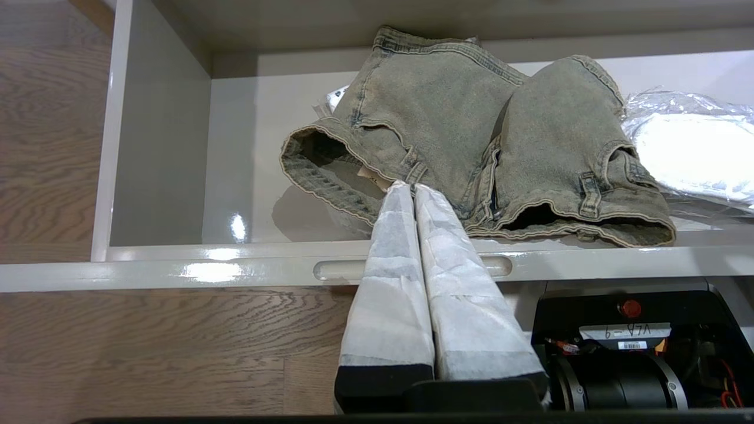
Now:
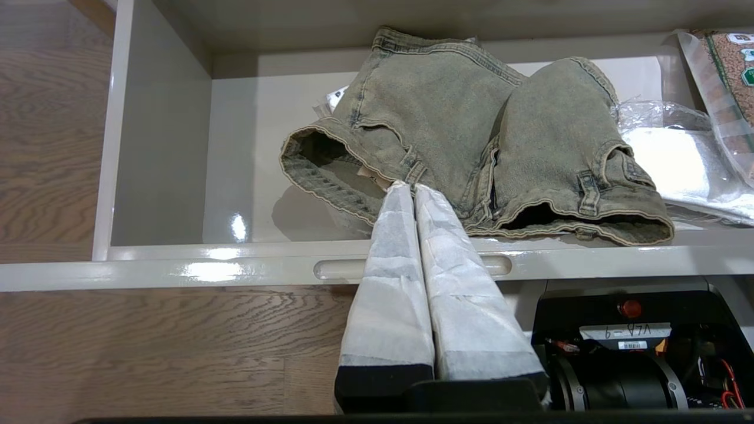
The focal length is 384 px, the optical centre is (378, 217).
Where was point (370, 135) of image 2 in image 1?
[370, 135]
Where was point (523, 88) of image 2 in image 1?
[525, 88]
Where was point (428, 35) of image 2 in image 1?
[429, 34]
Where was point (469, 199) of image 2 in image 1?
[470, 199]
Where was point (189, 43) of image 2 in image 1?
[189, 43]
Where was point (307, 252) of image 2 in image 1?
[307, 253]
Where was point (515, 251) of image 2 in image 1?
[516, 252]
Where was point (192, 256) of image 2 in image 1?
[191, 256]
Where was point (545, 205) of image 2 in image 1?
[546, 205]
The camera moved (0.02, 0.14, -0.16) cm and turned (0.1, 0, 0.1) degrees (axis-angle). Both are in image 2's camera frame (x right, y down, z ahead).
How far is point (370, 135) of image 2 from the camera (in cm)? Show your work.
Match in image 1: (370, 135)
Lens distortion: small
With the camera's turn undone = (370, 135) rotated by (-0.1, 0, -0.1) degrees = (370, 136)
Shift in y = 136 − 135 = 1 px, too small to triangulate
Depth by eye ≈ 39.6 cm
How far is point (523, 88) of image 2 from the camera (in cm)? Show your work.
Match in image 1: (525, 88)
Lens distortion: small
With the camera's turn undone = (525, 88) rotated by (-0.1, 0, -0.1) degrees = (525, 88)
Shift in x = 525 − 523 = 2 px, too small to triangulate
Depth by eye ≈ 41.4 cm
